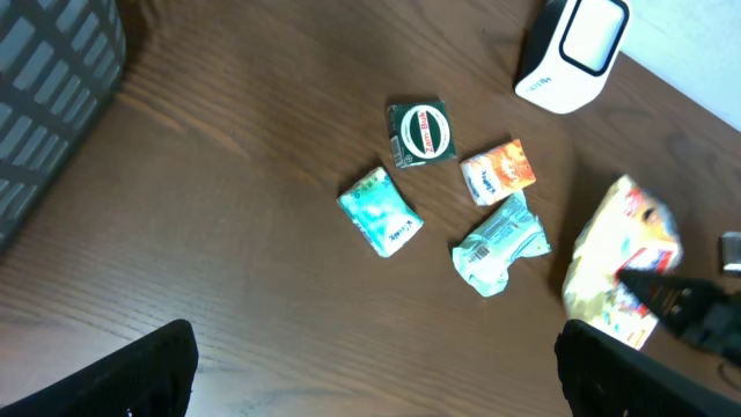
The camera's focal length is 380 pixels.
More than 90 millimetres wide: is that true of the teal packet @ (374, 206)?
Nope
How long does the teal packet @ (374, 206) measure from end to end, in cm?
~7.6 centimetres
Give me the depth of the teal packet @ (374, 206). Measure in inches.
~14.0 inches
